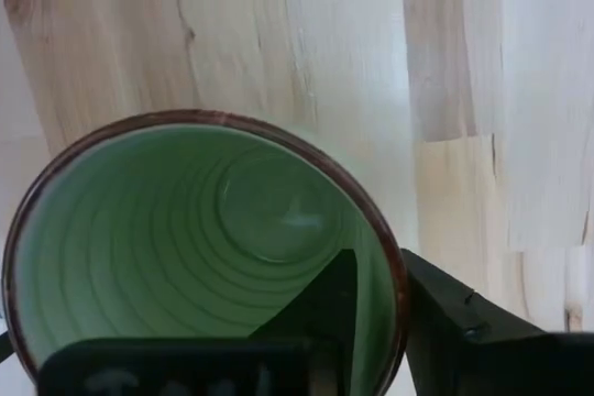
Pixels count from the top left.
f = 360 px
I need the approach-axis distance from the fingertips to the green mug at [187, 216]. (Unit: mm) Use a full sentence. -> Projected onto the approach axis, the distance from the fingertips to the green mug comes to 38 mm.
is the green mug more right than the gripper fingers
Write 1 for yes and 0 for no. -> 0
